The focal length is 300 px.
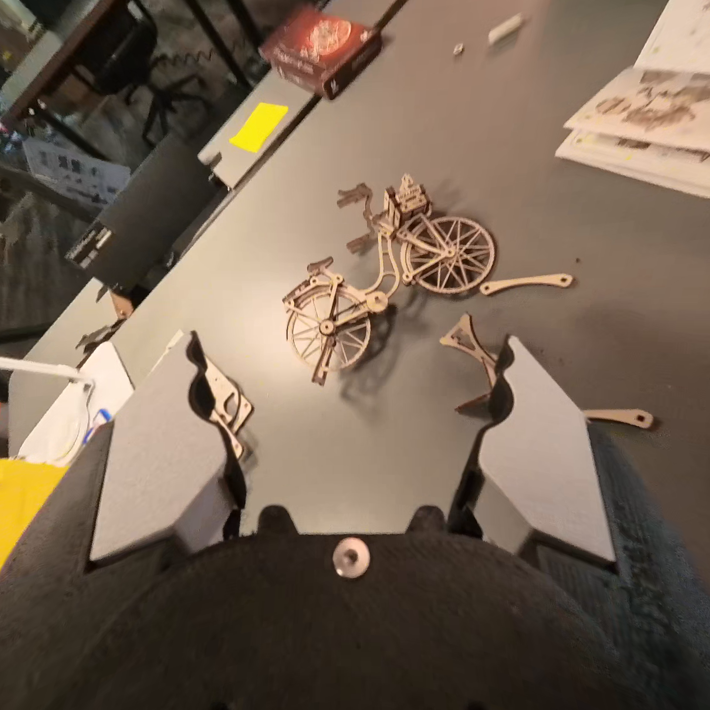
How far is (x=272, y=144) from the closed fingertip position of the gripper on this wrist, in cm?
39.8

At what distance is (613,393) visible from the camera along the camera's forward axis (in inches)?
6.83

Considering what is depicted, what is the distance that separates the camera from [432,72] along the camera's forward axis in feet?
1.056

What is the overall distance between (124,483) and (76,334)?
57.9 centimetres

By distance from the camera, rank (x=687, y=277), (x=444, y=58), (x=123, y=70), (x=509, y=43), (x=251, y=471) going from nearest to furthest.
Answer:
(x=687, y=277)
(x=251, y=471)
(x=509, y=43)
(x=444, y=58)
(x=123, y=70)

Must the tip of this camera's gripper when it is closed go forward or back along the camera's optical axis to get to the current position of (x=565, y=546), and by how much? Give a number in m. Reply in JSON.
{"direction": "back", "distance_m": 0.096}

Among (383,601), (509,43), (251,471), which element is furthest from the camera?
(509,43)

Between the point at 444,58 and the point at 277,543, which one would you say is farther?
the point at 444,58

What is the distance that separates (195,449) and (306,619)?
0.046 metres

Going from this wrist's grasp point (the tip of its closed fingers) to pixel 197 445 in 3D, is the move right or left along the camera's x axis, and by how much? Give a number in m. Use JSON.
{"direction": "left", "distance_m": 0.039}

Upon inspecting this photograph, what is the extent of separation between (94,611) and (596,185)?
0.317 m

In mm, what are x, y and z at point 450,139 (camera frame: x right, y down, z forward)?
(90, -205, 283)

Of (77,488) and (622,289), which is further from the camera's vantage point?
(622,289)

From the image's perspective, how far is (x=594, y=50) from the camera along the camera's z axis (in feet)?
0.813

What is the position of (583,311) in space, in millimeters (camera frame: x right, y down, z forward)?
(148, -28, 192)

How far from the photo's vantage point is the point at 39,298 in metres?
2.444

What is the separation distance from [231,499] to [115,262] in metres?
0.563

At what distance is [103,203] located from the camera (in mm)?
1844

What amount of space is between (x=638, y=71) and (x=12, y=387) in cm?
90.3

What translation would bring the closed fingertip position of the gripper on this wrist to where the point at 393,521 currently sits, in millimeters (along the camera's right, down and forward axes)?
(26, 128, 50)

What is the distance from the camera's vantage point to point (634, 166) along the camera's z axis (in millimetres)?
203

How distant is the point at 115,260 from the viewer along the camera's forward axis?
471 millimetres

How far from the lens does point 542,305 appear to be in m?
0.204

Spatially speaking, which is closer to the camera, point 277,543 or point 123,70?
point 277,543

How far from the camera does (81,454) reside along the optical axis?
0.072m

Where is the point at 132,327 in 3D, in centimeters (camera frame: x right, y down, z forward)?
(-31.1, -3.9, 41.7)
